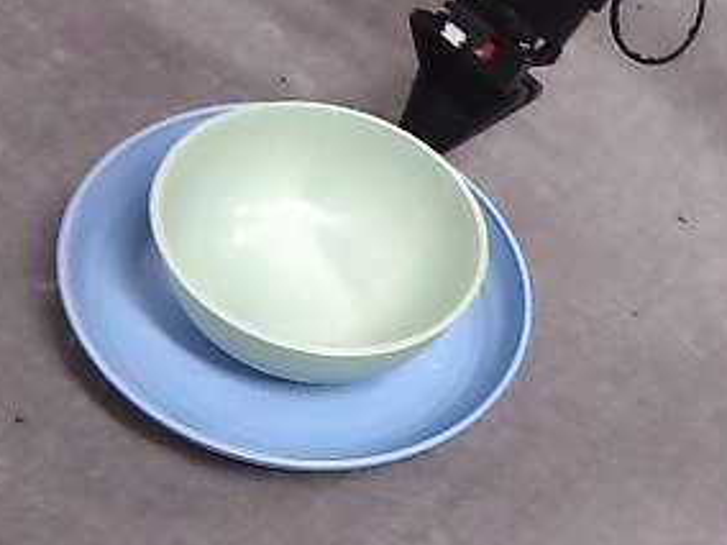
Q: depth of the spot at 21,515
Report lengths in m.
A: 0.457 meters.
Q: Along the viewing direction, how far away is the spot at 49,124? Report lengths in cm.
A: 59.6 centimeters.
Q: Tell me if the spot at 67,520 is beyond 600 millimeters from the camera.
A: No.
